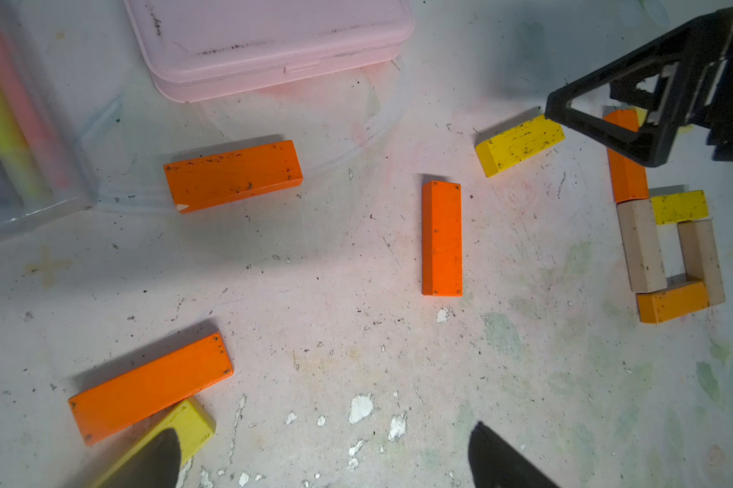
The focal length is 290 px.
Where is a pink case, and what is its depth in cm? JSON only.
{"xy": [226, 40], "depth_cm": 18.5}
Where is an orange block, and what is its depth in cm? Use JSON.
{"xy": [168, 380], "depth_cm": 18.5}
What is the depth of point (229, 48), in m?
0.186
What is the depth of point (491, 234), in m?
0.267
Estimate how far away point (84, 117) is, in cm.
19.2
